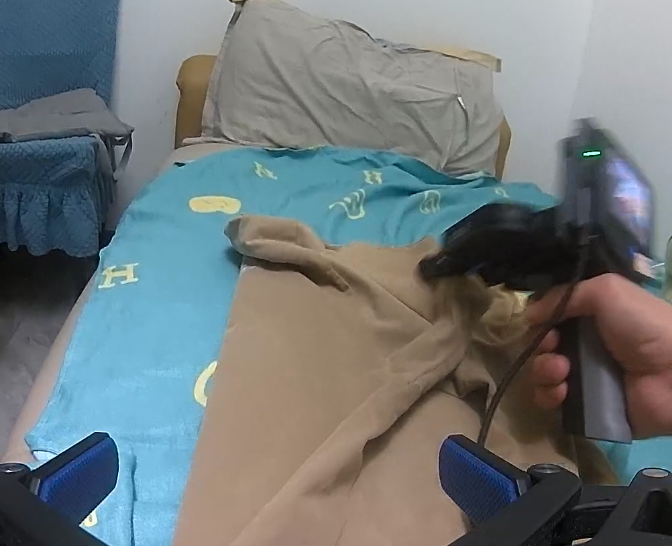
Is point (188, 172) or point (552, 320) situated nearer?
point (552, 320)

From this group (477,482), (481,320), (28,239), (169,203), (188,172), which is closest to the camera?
(477,482)

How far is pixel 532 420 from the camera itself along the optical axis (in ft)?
1.022

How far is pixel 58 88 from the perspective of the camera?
3.429 feet

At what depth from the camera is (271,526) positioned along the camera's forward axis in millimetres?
210

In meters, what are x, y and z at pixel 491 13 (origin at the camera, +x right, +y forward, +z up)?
(0.429, 1.176, 0.697)

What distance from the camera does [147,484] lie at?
0.233 meters

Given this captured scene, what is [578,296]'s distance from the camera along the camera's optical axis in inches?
10.31

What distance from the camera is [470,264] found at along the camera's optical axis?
12.43 inches

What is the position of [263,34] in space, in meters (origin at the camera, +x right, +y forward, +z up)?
(-0.140, 0.968, 0.506)

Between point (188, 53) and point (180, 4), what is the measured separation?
133 millimetres

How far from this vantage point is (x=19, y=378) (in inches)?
31.78

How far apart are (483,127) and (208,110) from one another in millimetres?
616

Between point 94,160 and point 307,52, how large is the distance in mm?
483

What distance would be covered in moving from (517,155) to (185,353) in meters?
1.258

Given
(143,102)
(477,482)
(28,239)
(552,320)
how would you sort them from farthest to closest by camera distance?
(143,102)
(28,239)
(552,320)
(477,482)

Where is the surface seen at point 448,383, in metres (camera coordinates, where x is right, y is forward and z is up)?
(0.081, 0.345, -0.077)

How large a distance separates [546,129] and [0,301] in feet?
5.027

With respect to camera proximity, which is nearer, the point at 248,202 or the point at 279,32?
the point at 248,202

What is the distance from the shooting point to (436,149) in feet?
3.485

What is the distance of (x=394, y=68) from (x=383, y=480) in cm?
99.3

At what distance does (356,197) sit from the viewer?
2.295ft

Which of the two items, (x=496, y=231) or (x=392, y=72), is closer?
(x=496, y=231)
